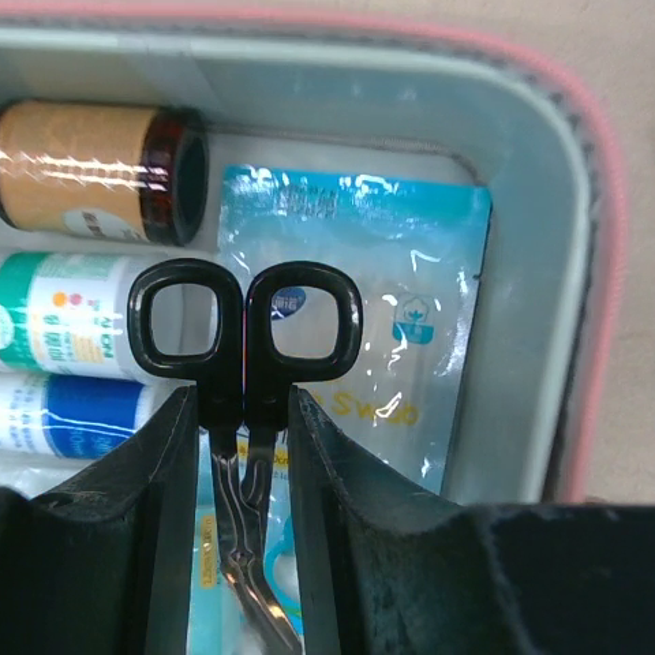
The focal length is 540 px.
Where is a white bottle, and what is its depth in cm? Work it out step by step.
Position in the image: (45, 313)
Edges: (19, 369), (27, 253)
Size in the image = sqrt((27 - 19)^2 + (369 - 253)^2) = 116 px
Physical size: about 4.0 cm
Distance from the camera = focal length * physical size / size in the image = 540 * 4.0 / 116 = 18.6 cm
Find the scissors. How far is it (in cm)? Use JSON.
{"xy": [228, 403], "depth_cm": 14.4}
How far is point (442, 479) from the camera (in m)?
0.192
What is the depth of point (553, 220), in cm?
13.0
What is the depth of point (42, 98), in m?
0.171
